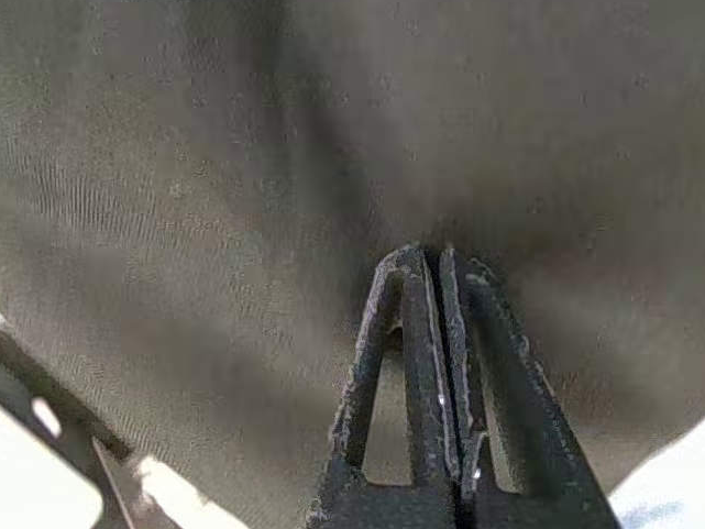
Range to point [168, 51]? 14.3 cm
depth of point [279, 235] 14.4 cm
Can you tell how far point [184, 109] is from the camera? 14.6 cm
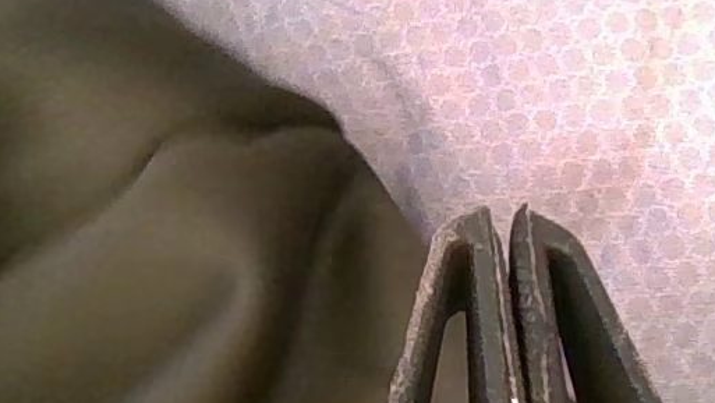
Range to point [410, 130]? 23.0 cm
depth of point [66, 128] 21.7 cm
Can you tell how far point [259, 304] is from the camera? 19.6 cm
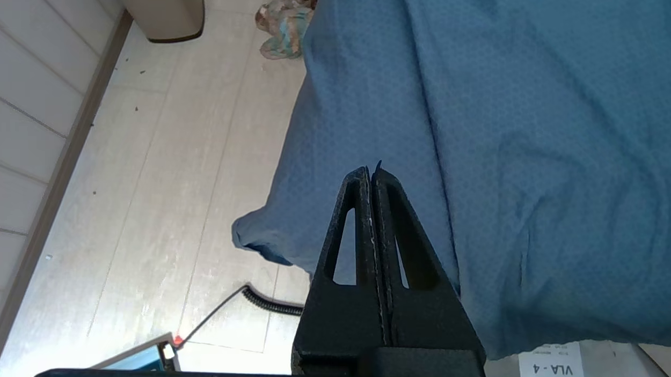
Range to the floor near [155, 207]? 89.3 cm
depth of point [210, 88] 98.2 cm
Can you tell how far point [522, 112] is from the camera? 28.9 cm
